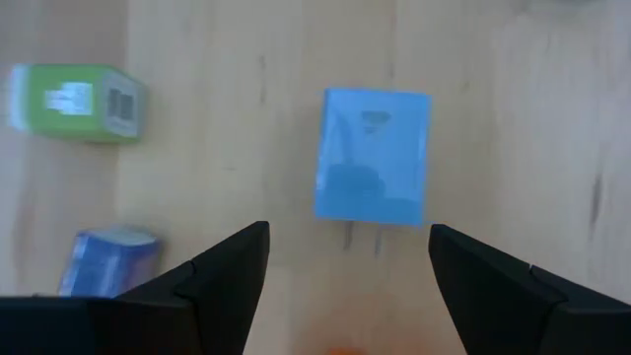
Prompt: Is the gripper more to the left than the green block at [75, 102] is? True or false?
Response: false

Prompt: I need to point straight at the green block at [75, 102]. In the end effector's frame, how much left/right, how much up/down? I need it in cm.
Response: left: 11.2 / up: 4.1

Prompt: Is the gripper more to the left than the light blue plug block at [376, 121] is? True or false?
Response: true

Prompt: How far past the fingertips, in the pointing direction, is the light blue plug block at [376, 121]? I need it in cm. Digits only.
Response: 3.5

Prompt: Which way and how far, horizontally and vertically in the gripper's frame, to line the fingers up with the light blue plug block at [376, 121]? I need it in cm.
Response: right: 1.3 / up: 3.3

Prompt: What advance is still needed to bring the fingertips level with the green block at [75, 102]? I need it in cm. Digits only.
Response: 3.9

